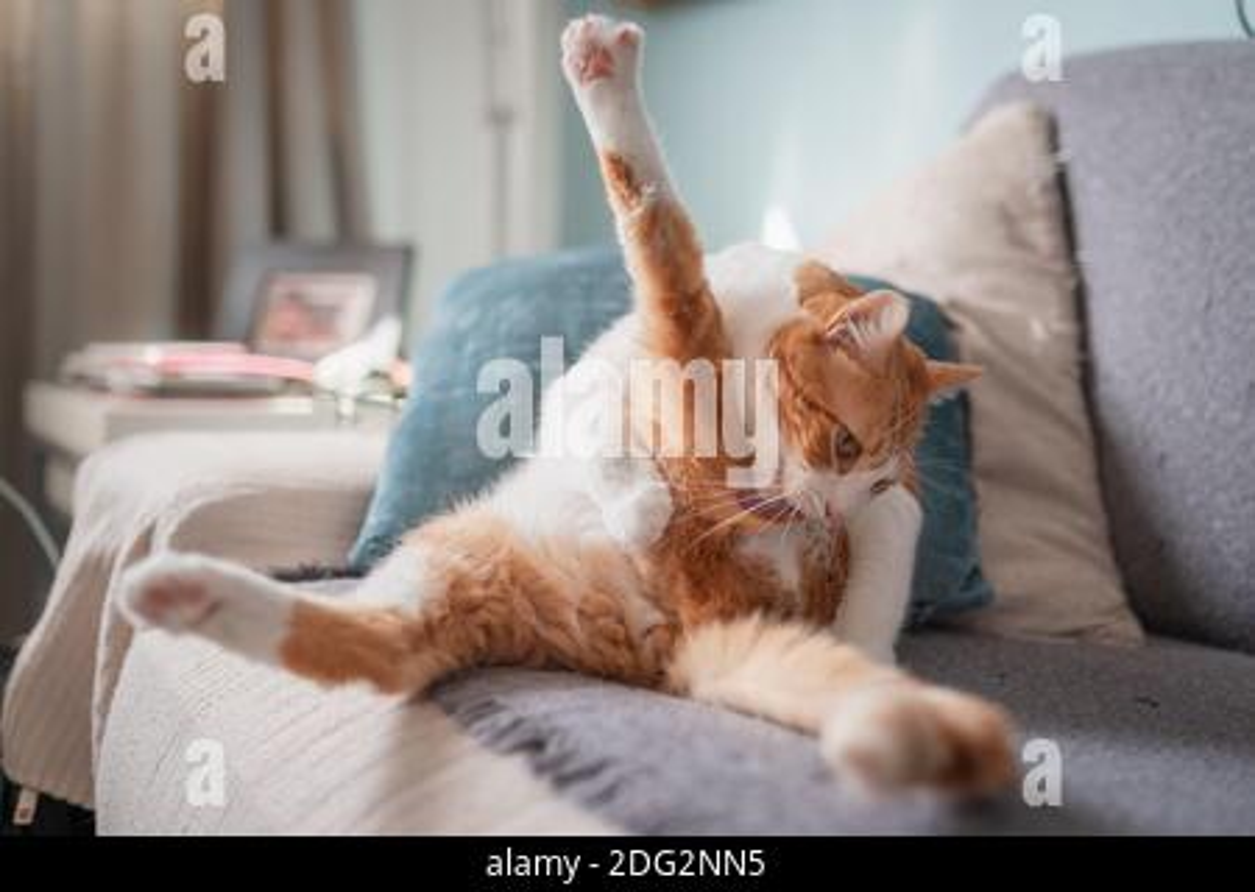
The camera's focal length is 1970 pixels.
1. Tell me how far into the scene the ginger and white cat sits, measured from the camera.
1.3 m.
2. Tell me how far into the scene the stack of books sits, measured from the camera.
1.9 m.
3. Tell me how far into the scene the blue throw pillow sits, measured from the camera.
1.5 m.
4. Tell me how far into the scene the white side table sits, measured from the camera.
1.8 m.
